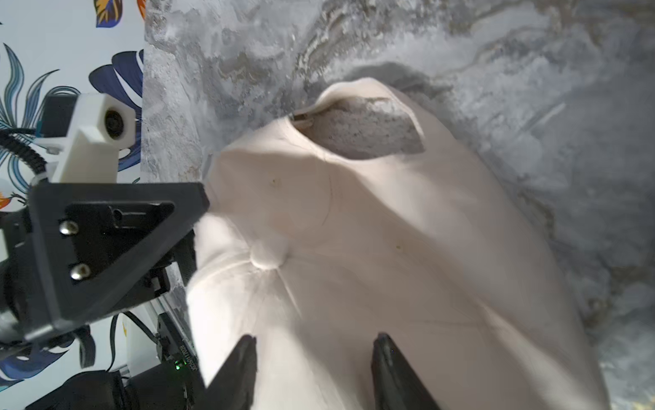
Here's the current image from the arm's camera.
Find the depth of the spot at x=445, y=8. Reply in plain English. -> 132 mm or so.
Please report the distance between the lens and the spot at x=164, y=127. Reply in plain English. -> 371 mm.
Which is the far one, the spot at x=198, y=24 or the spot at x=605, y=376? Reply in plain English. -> The spot at x=198, y=24.
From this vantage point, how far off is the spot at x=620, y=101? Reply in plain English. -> About 101 mm from the camera.
